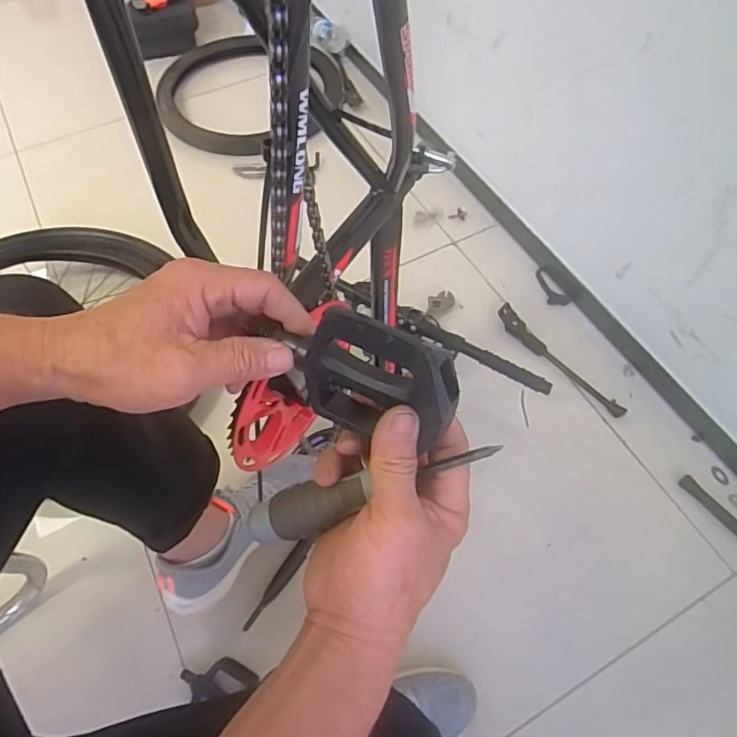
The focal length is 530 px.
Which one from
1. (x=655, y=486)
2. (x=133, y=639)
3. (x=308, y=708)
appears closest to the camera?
(x=308, y=708)

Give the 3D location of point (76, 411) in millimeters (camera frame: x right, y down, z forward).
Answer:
(-288, 43, 525)

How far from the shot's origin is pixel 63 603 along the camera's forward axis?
81.5 centimetres

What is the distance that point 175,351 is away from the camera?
270 millimetres

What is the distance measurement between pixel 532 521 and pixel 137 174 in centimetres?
134.1

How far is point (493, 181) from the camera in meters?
1.125

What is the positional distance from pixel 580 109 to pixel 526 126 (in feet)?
0.430

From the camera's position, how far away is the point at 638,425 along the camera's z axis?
922mm

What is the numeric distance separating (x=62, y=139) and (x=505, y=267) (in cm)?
117.3

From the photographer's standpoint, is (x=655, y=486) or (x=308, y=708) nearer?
(x=308, y=708)

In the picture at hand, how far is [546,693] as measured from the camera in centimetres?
71.6

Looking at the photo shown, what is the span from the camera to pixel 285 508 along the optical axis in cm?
33.0

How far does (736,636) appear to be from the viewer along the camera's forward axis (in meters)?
0.750

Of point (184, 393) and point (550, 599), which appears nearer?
point (184, 393)

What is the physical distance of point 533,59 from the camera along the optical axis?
0.919m

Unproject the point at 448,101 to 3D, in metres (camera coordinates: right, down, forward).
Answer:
(0.169, -0.567, 1.131)

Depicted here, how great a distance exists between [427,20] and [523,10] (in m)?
0.266

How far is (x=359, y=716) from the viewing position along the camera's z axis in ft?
0.826

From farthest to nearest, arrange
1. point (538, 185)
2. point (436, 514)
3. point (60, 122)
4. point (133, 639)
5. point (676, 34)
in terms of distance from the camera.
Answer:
point (60, 122), point (538, 185), point (133, 639), point (676, 34), point (436, 514)

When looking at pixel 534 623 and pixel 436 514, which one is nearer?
pixel 436 514

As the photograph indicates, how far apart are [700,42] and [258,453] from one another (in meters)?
0.738

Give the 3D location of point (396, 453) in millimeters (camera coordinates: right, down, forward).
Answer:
(15, 44, 279)

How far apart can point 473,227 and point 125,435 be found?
0.866 m
